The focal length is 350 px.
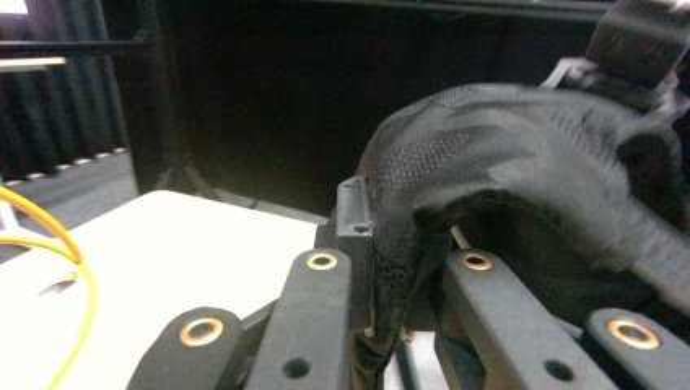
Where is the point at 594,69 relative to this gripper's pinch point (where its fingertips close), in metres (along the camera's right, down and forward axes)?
(0.139, -0.083, 0.095)

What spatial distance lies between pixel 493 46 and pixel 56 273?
47.82 inches

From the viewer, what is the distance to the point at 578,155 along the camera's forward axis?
7.7cm

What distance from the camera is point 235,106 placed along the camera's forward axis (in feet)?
4.817

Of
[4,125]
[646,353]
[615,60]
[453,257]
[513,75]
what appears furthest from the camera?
[4,125]

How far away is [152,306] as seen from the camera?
0.387 m

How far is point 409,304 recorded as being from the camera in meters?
0.081

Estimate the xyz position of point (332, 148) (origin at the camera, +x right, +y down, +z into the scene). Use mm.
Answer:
(-50, -190, 1433)

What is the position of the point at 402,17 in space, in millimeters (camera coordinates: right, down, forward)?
(189, -588, 1158)

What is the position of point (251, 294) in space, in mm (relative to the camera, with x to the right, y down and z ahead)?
(-111, 117, 416)

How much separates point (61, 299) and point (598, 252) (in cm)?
49.1

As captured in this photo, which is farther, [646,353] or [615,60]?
[615,60]

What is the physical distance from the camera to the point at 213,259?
0.472 meters

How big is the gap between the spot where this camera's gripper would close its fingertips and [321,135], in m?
1.334

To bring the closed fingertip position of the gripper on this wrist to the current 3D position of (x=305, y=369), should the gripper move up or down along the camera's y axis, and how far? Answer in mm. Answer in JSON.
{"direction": "down", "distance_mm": 18}

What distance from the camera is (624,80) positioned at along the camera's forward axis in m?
0.200

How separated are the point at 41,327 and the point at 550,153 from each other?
0.466 metres

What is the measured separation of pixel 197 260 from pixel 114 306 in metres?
0.106

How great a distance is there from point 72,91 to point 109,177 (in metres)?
0.523

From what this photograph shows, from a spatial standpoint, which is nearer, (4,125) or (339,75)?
(339,75)

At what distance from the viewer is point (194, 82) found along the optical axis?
1.464 metres

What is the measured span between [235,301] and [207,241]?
0.138 m

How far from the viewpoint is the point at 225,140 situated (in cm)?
155.2

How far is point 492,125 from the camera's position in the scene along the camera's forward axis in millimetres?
79

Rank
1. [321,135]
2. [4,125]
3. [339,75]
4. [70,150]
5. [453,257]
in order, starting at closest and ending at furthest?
[453,257]
[339,75]
[321,135]
[4,125]
[70,150]

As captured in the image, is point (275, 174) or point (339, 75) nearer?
point (339, 75)

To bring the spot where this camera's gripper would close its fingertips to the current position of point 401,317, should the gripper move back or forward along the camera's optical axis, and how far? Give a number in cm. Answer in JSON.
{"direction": "back", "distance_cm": 3.3}
